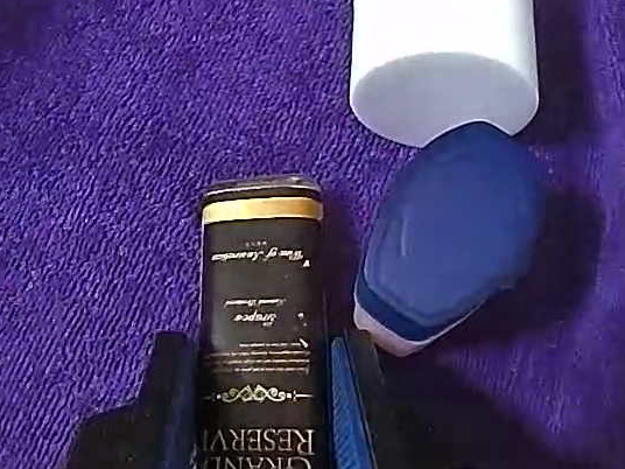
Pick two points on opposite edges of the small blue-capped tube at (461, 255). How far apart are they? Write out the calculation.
True size: about 2.3 cm
Edges: (390, 185), (500, 294)
Size in pixels = sqrt((500 - 390)^2 + (294 - 185)^2) = 155 px
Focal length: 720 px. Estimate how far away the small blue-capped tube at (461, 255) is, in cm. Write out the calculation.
Depth = focal length * true size / size in pixels = 720 * 2.3 / 155 = 10.7 cm
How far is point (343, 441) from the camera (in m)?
0.099
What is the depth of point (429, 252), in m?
0.100
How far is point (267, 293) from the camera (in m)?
0.120
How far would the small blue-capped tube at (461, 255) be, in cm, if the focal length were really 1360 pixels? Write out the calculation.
Depth = focal length * true size / size in pixels = 1360 * 2.3 / 155 = 20.2 cm
